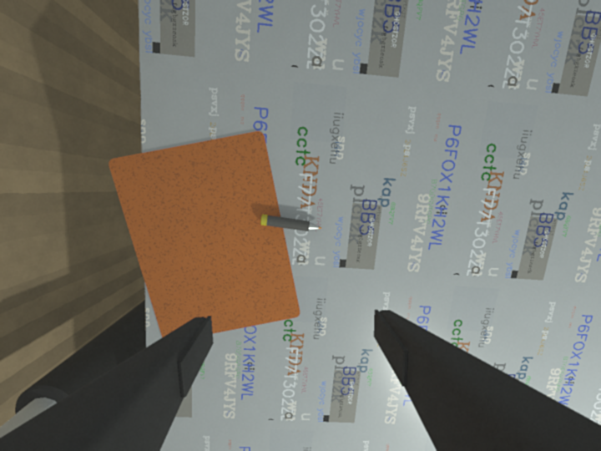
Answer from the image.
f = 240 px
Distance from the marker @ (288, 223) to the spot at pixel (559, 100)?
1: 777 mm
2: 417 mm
2: 417 mm
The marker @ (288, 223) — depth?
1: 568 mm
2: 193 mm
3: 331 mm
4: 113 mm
3: 331 mm
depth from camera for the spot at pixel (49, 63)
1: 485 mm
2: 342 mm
1: 485 mm
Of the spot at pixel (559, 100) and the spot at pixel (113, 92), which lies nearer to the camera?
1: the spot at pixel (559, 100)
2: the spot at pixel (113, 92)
1: the spot at pixel (559, 100)
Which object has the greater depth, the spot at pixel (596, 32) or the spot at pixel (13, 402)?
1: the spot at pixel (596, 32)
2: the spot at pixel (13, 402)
2: the spot at pixel (13, 402)
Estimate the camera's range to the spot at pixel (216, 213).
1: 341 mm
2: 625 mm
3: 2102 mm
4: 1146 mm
1: 341 mm
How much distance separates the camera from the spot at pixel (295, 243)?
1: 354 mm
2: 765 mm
1: 354 mm
